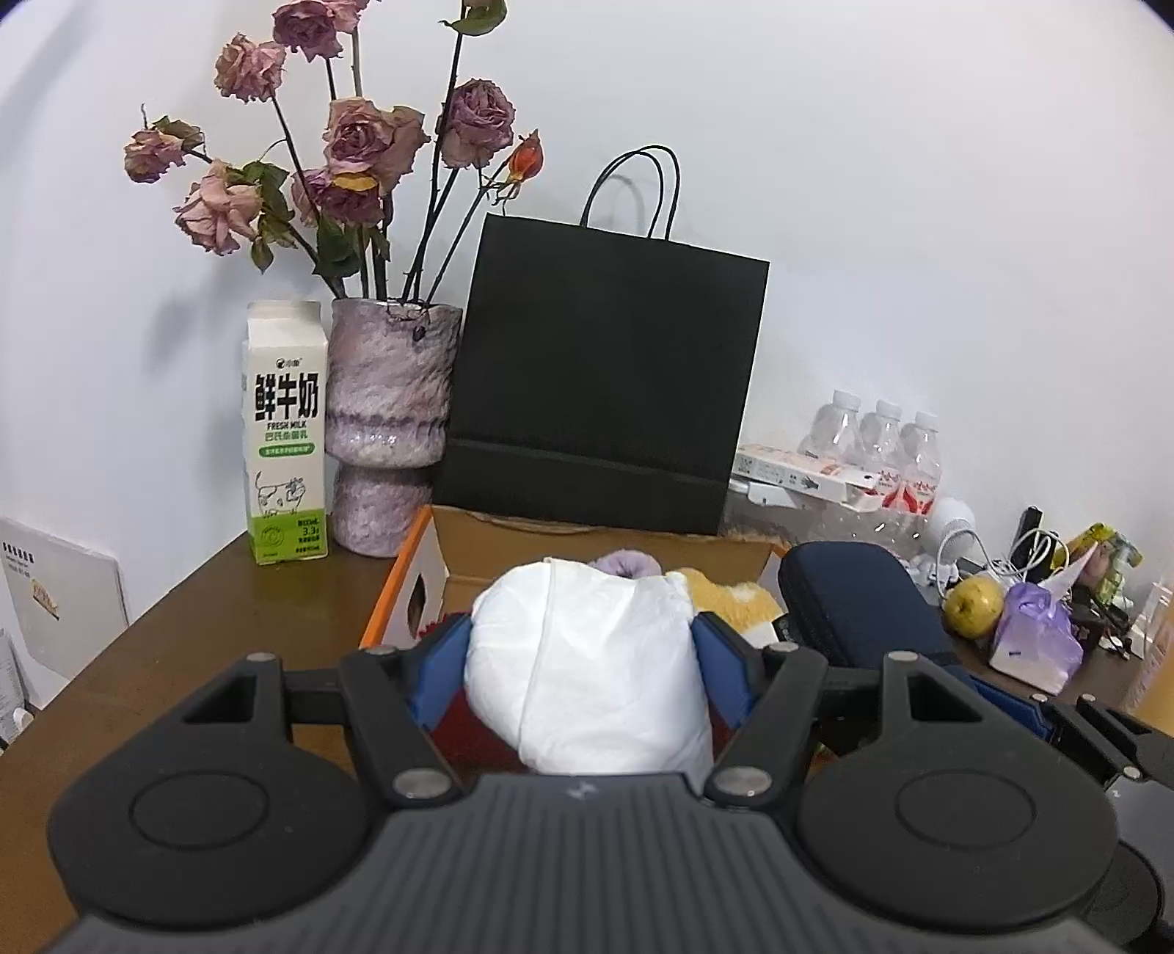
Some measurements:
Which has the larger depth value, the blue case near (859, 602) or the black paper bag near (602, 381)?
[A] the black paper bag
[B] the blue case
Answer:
[A] the black paper bag
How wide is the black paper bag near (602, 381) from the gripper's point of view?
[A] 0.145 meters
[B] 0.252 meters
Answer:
[B] 0.252 meters
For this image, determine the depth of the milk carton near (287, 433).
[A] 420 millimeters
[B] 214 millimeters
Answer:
[A] 420 millimeters
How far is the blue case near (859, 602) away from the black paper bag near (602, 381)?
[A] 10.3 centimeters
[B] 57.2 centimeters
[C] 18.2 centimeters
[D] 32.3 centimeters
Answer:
[D] 32.3 centimeters
